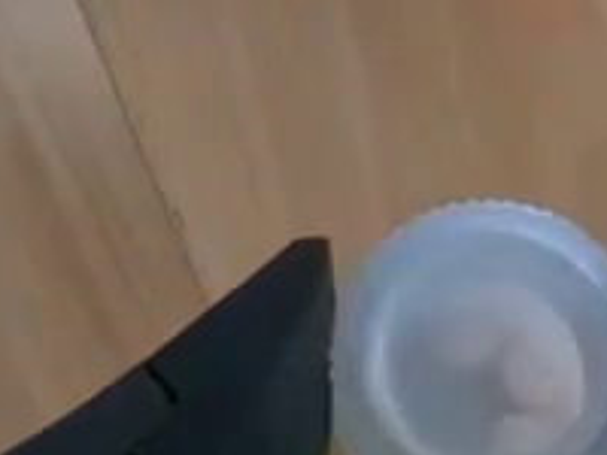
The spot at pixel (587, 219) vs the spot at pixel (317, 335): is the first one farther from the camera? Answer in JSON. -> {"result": true}
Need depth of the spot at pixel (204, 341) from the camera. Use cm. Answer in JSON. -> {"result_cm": 8.1}
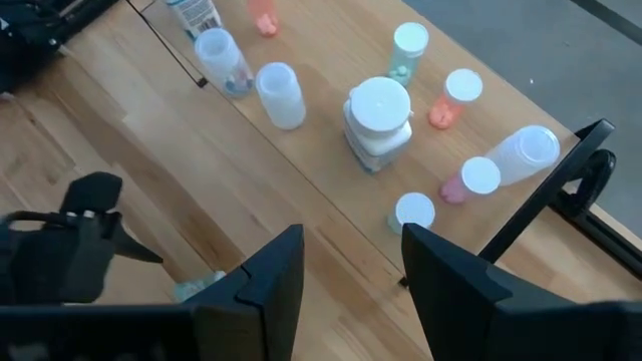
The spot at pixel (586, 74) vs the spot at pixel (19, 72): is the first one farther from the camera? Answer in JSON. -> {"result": true}
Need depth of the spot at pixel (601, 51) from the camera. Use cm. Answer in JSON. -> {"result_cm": 136.4}
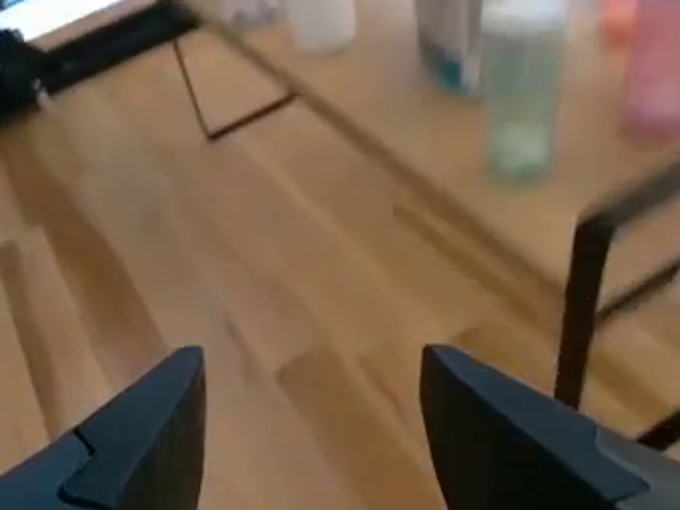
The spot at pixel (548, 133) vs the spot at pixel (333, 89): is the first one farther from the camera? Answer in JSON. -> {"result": false}
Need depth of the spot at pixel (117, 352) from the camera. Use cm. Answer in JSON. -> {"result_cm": 40.3}
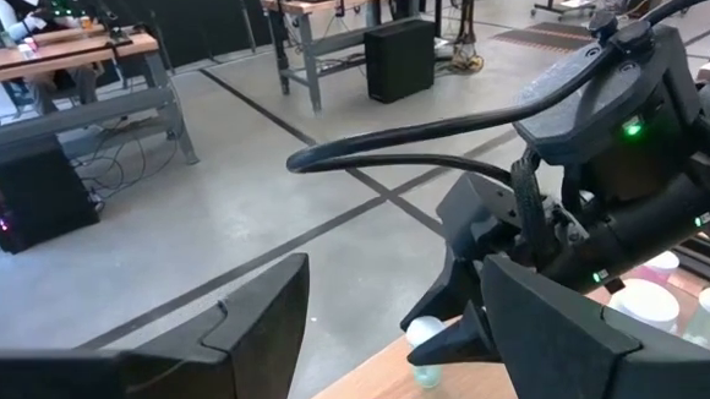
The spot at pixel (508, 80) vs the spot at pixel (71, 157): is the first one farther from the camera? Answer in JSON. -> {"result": true}
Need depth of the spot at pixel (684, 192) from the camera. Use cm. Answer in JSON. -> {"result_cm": 19.1}
